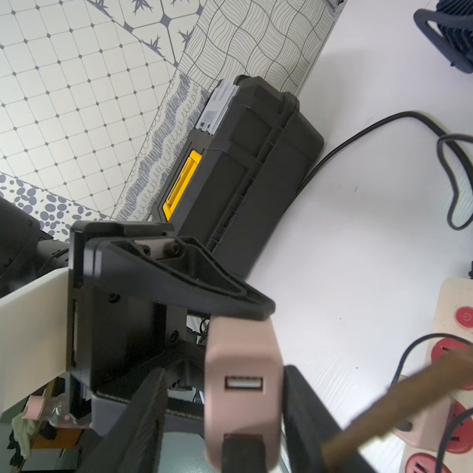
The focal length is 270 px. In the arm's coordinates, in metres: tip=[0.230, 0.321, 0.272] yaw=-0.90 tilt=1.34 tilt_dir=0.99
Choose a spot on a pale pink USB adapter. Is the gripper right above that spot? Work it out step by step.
Pale pink USB adapter: at (244, 360)
Where the gripper would land: (470, 436)
Offset right in the image ≈ 0.015 m, after correcting for the viewing angle (in raw pixels, the point is left of the landing spot)
Offset up in the image ≈ 0.003 m
Image right, in the arm's axes = (cos(yaw), sin(yaw)) = (cos(-0.90), sin(-0.90)) = (0.622, -0.783)
Image up, in the arm's axes = (-sin(yaw), cos(yaw)) = (0.783, 0.622)
Move = offset right × image right + offset up × image up = 0.015 × (0.622, -0.783) + 0.003 × (0.783, 0.622) = (0.012, -0.010) m
New position = tip + move = (0.230, 0.321) + (0.012, -0.010) = (0.242, 0.311) m
Length of the move = √(0.012² + (-0.010)²) = 0.016 m
Lined up (within 0.02 m)? 0.016 < 0.02, so yes
